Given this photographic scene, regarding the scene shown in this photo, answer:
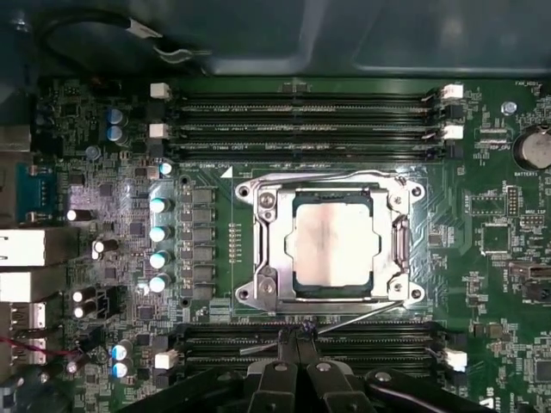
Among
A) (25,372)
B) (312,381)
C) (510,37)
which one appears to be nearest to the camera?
(312,381)

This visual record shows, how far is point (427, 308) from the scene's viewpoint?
18.9 centimetres

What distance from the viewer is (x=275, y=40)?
0.513 feet

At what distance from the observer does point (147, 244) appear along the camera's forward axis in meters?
0.187

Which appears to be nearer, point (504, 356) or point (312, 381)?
point (312, 381)

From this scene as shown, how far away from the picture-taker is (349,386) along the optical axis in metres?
0.096

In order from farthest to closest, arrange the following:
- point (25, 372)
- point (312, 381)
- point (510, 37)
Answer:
point (25, 372)
point (510, 37)
point (312, 381)

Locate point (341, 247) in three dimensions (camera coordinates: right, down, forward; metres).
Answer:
(0.035, 0.019, 0.180)

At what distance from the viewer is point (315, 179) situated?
7.26 inches

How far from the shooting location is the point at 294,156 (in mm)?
186

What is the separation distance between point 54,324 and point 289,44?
0.188 meters

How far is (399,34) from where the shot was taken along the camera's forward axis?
0.480 feet

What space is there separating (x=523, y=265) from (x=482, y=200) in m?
0.041

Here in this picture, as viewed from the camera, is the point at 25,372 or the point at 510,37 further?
the point at 25,372

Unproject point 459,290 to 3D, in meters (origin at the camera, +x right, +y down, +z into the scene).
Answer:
(0.103, 0.044, 0.189)

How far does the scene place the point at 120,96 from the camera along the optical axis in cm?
18.7

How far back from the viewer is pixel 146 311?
187 millimetres

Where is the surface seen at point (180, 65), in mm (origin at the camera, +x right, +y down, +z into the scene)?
(-49, -76, 177)

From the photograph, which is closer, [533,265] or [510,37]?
[510,37]

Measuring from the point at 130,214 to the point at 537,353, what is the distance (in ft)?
0.789

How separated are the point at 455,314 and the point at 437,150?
9.2cm

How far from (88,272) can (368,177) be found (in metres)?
0.162

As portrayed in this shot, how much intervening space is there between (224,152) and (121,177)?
58 millimetres
